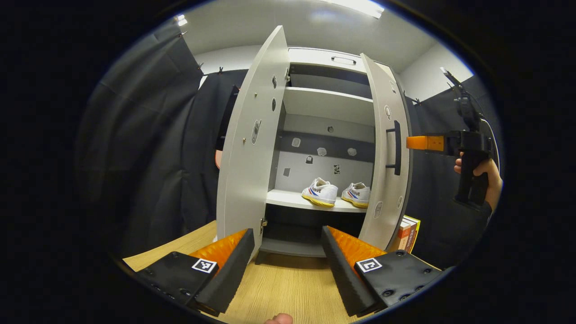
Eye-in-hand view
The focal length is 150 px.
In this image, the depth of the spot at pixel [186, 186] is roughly 33.9 inches.
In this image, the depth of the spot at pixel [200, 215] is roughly 36.9 inches.
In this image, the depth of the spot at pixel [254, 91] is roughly 9.0 inches.
